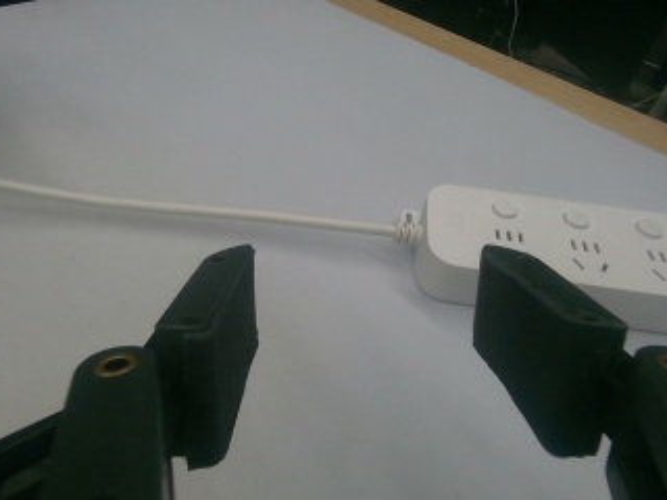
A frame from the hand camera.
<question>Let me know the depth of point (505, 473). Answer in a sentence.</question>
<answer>Point (505, 473) is at a depth of 19.7 cm.</answer>
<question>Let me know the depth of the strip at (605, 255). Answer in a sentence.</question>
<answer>The strip at (605, 255) is at a depth of 25.0 cm.</answer>
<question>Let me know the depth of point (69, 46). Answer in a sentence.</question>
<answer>Point (69, 46) is at a depth of 43.0 cm.</answer>
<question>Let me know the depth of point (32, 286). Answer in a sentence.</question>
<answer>Point (32, 286) is at a depth of 23.9 cm.</answer>
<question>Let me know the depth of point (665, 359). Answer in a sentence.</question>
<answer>Point (665, 359) is at a depth of 6.9 cm.</answer>
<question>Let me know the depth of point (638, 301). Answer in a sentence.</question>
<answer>Point (638, 301) is at a depth of 23.7 cm.</answer>
